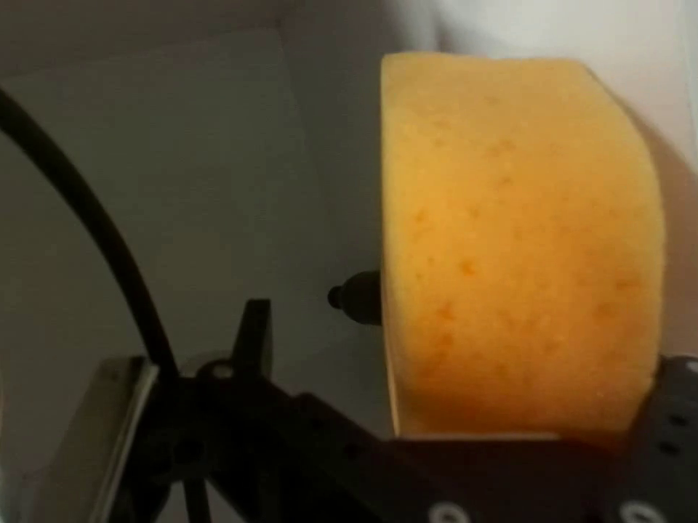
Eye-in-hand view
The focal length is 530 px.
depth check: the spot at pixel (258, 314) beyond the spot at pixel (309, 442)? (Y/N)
Y
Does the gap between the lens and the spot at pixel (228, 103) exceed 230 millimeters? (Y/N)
Y
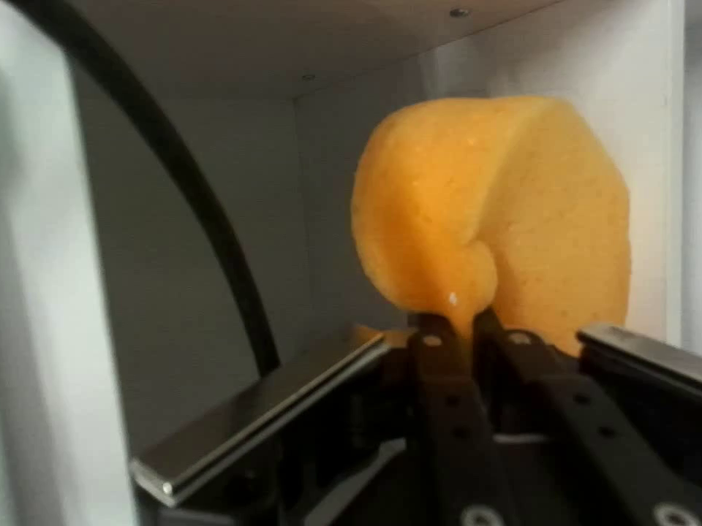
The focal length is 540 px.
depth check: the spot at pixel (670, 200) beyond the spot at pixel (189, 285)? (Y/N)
N
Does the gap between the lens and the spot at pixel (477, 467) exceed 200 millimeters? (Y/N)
N
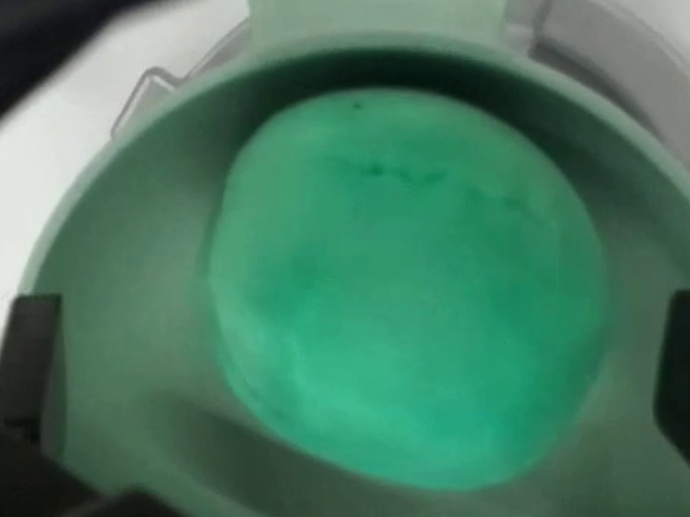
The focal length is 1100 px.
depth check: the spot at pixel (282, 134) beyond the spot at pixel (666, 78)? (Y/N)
N
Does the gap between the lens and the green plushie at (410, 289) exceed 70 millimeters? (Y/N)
Y
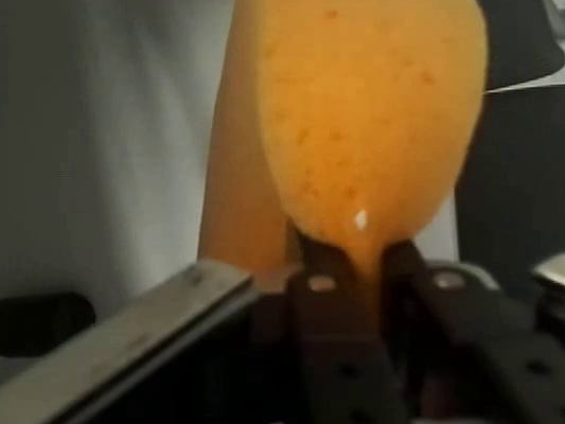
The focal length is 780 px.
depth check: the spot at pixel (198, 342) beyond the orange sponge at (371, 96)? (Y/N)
N
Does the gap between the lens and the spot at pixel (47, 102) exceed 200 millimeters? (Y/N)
Y
